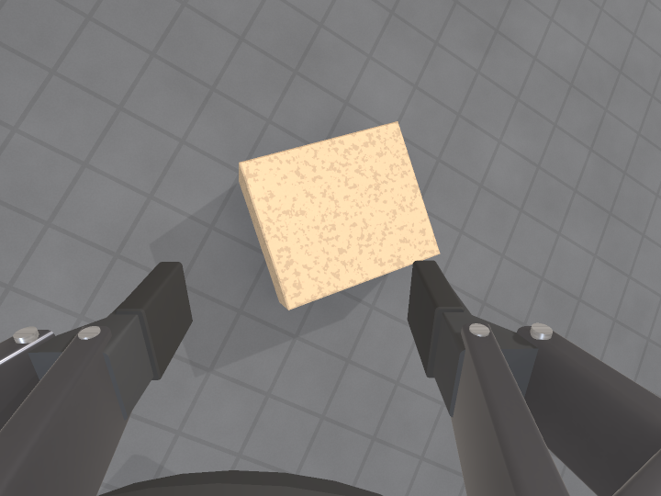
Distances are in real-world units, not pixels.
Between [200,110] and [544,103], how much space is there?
0.771ft

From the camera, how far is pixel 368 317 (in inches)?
8.80

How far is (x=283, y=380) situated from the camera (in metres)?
0.209

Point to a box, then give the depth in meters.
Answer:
[337,213], 0.179 meters

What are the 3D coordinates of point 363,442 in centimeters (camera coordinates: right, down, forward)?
(1.9, 11.6, 21.9)

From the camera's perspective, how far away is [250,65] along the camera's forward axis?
8.40 inches

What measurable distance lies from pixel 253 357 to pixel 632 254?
0.284 metres

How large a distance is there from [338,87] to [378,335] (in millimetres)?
154

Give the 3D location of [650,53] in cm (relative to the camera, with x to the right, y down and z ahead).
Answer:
(25.3, -15.3, 29.0)

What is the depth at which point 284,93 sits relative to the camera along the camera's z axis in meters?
0.217

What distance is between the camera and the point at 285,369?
21.0 cm

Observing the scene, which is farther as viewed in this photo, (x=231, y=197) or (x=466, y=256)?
(x=466, y=256)

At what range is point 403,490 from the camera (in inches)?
8.81

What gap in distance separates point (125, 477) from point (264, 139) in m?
0.194

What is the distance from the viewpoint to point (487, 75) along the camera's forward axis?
253 mm

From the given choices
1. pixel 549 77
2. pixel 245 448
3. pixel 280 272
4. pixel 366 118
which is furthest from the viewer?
pixel 549 77

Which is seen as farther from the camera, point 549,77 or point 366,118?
point 549,77

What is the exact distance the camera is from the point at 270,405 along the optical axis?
207mm
